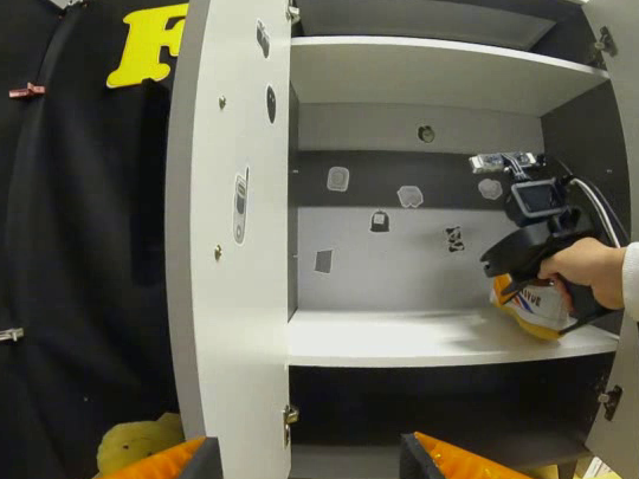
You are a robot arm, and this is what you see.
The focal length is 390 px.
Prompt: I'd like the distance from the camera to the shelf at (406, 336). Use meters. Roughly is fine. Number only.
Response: 0.50

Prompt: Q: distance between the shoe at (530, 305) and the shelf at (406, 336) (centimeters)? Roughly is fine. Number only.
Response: 18

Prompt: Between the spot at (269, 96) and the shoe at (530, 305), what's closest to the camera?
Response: spot at (269, 96)

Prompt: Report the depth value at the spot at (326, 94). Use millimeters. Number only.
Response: 636

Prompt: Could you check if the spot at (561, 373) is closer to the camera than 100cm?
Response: Yep.

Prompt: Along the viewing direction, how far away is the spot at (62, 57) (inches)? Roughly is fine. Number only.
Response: 31

